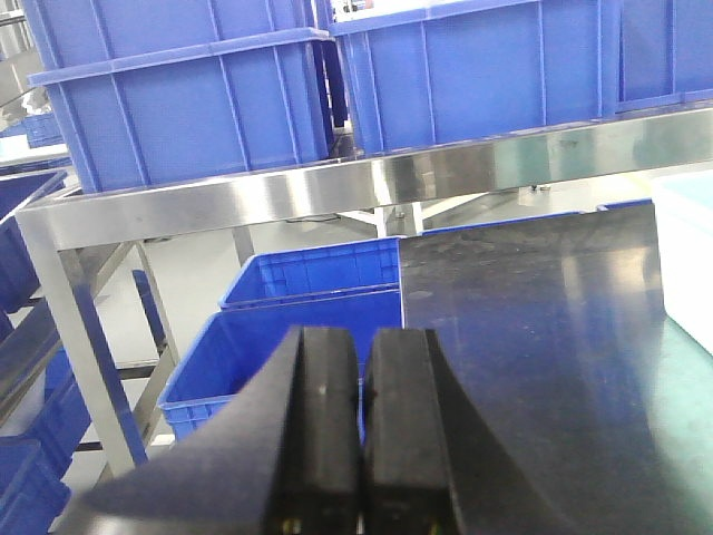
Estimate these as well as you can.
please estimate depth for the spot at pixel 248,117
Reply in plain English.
About 680mm.
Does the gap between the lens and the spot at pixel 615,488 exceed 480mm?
Nope.
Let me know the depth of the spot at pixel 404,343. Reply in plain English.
Approximately 106mm.
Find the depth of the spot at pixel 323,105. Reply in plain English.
Looks like 741mm.
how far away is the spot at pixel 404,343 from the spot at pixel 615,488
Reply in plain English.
Approximately 240mm.
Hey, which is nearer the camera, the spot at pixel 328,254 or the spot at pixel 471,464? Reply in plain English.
the spot at pixel 471,464
